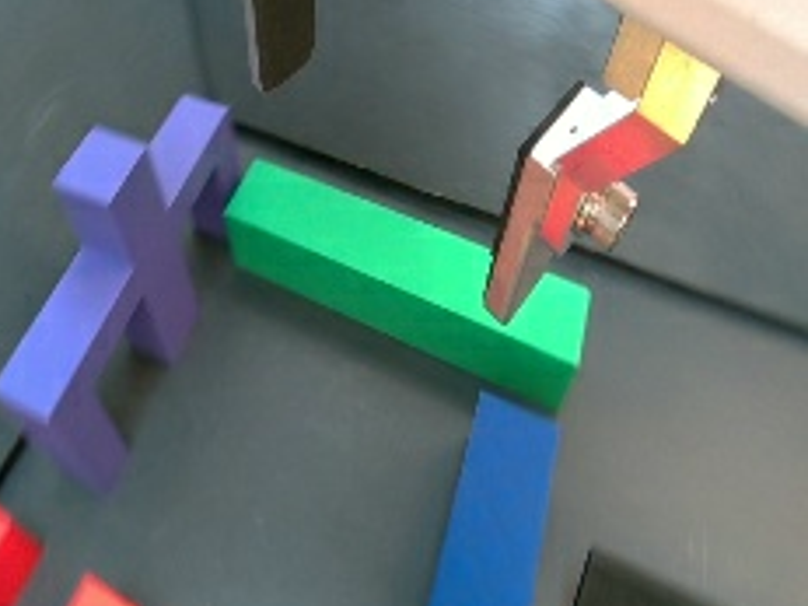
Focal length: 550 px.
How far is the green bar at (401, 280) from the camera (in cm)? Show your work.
Physical span ≈ 19.5 cm
Edges: (228, 210), (578, 353)
Span in pixels = √((578 − 228)² + (353 − 210)²) = 378 px
Depth = focal length × physical span ÷ span in pixels = 550 × 19.5 ÷ 378 = 28.4 cm
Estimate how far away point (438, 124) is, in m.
0.350
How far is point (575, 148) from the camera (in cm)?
10.3
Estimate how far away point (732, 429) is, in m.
0.282
